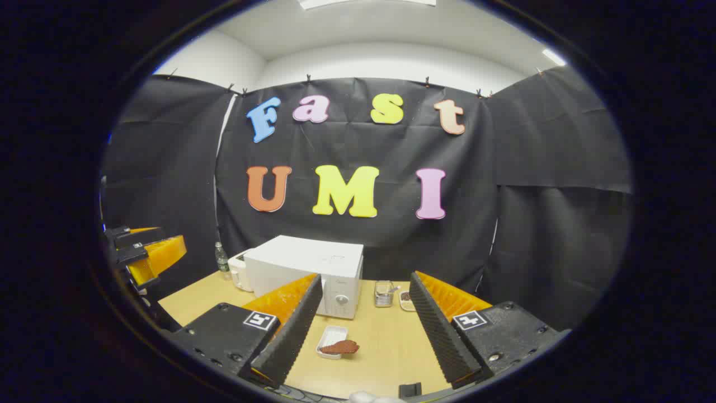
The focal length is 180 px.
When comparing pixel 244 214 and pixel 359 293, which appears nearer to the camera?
pixel 359 293

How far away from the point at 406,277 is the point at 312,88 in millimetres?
1544

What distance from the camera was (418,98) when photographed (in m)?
0.922

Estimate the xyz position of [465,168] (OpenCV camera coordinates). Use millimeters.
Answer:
(611, -253, 912)

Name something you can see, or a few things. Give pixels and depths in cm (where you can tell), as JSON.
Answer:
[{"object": "small clear plastic bottle", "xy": [222, 259]}, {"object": "light wooden worktop", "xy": [386, 358]}, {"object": "metal wire basket", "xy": [384, 294]}, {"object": "small dish", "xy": [406, 304], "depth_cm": 63.1}, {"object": "white box-shaped microwave oven", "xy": [305, 271]}, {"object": "small white rectangular tray", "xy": [330, 339], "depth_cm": 41.7}]

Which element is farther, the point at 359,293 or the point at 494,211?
the point at 494,211

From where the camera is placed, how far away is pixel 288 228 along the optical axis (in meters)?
1.034

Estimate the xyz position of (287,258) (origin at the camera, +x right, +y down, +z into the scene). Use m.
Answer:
(-0.267, 0.209, 0.573)

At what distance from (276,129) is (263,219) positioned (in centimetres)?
66.9

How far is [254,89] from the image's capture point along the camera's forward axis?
898mm

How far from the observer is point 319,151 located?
100.5 cm

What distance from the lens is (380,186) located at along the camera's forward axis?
3.266 ft

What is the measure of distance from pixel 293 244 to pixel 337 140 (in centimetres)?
70.0

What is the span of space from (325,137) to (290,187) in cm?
40.2

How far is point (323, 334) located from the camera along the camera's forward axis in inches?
16.49

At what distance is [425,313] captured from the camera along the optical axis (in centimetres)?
9.4

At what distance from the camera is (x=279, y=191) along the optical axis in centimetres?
102.0
